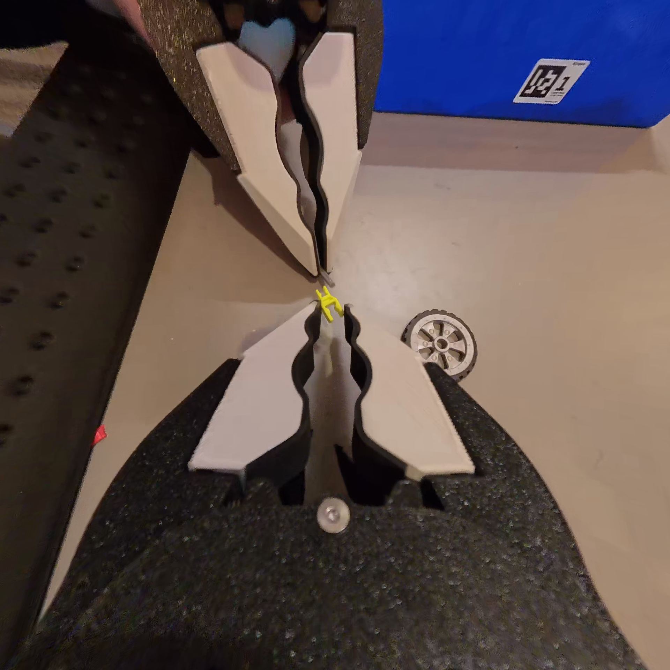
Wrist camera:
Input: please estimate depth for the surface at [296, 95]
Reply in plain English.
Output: In camera coordinates, the surface at [296, 95] has a depth of 126 mm.
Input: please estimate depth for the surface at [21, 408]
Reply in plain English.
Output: In camera coordinates, the surface at [21, 408] has a depth of 126 mm.
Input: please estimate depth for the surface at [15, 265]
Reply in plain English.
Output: In camera coordinates, the surface at [15, 265] has a depth of 147 mm.
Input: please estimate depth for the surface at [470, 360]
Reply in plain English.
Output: In camera coordinates, the surface at [470, 360] has a depth of 165 mm.
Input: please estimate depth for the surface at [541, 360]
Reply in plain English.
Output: In camera coordinates, the surface at [541, 360] has a depth of 176 mm.
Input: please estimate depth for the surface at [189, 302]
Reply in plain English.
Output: In camera coordinates, the surface at [189, 302] has a depth of 170 mm.
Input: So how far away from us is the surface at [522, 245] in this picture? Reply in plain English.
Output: The distance from the camera to the surface at [522, 245] is 206 mm.
